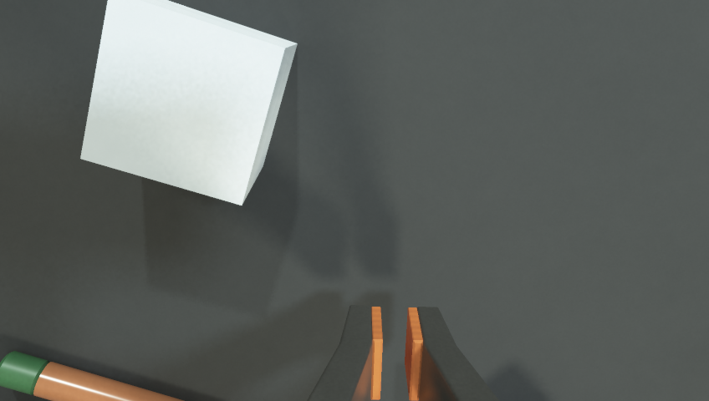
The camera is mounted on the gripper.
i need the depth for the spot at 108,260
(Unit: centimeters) 15.4 cm
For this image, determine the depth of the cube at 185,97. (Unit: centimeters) 10.6 cm
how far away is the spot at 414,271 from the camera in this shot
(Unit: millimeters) 158 mm
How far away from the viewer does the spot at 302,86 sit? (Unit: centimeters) 14.0 cm
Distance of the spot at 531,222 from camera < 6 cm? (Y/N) N
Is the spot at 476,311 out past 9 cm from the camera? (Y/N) Y
